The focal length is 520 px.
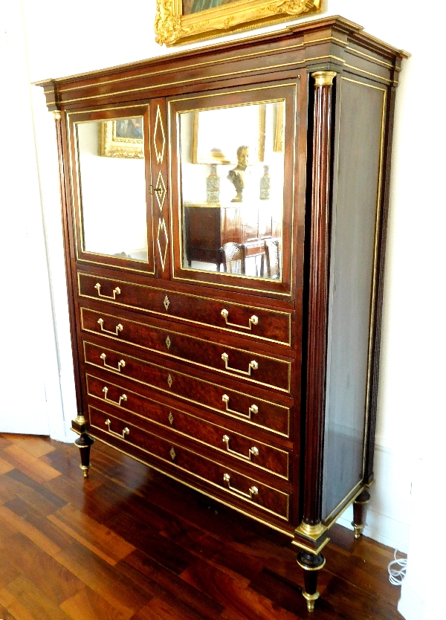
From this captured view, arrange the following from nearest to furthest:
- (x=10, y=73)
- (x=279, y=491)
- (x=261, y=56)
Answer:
(x=261, y=56)
(x=279, y=491)
(x=10, y=73)

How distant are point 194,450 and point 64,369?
1199mm

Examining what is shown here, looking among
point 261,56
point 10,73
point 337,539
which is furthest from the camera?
point 10,73

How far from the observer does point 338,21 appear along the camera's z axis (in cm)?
136

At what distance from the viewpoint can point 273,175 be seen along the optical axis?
5.30 ft

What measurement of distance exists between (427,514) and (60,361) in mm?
2047

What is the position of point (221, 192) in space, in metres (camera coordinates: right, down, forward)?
(-0.01, -0.40, 1.79)

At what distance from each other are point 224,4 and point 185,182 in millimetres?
767

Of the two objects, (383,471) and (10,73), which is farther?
(10,73)

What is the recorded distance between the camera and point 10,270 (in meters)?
2.88

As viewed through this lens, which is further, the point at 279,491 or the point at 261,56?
the point at 279,491

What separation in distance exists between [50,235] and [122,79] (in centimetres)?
113

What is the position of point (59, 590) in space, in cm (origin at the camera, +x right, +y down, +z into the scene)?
(-60, 103, 192)

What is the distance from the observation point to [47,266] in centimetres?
284

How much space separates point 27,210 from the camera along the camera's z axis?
2.76m

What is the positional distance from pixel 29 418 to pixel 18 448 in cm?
19

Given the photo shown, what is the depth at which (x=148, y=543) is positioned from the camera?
215cm

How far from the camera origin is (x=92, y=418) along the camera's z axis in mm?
2498

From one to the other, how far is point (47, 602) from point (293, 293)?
1.41 metres

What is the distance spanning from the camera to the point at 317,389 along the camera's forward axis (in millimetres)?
1638

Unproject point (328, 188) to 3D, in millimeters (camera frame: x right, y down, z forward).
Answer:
(303, -347, 1496)

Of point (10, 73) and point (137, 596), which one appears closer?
point (137, 596)

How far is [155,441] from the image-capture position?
2215mm
